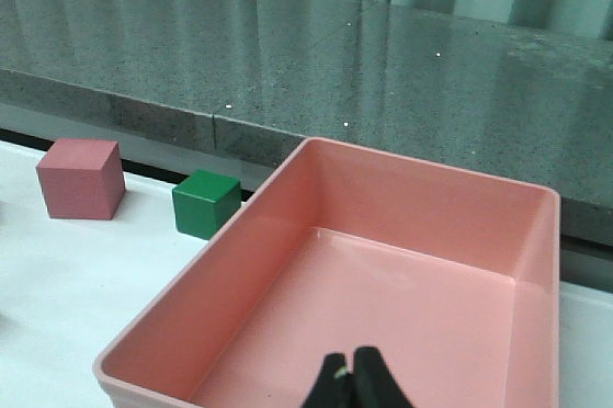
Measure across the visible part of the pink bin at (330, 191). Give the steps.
True size ≈ 25.2 cm
Opposite edges: (142, 312), (559, 336)
Size in the image = √((559 − 142)² + (336 − 312)²) = 418 px
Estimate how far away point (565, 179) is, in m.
0.519
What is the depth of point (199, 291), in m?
0.364
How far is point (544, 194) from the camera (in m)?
0.481
